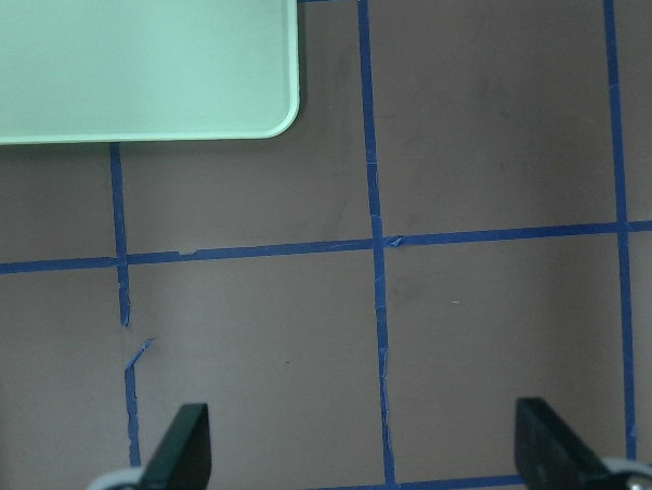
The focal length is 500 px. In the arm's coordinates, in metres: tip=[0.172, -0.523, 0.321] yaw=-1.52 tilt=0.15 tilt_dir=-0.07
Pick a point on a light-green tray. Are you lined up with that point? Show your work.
Light-green tray: at (124, 46)
Spot straight below the gripper: (331, 307)
Offset right in the picture ≈ -0.192 m
Offset up in the picture ≈ 0.250 m
Picture right, in the arm's axes = (cos(yaw), sin(yaw)) = (cos(-1.52), sin(-1.52)) = (0.051, -0.999)
Picture up, in the arm's axes = (-sin(yaw), cos(yaw)) = (0.999, 0.051)
Move = offset right * picture right + offset up * picture up = -0.192 * (0.051, -0.999) + 0.250 * (0.999, 0.051) = (0.240, 0.205) m
Target = tip + move = (0.172, -0.523) + (0.240, 0.205) = (0.412, -0.318) m
Distance to move = sqrt(0.240^2 + 0.205^2) = 0.316 m
Lined up (within 0.02 m)? 0.316 >= 0.02, so no
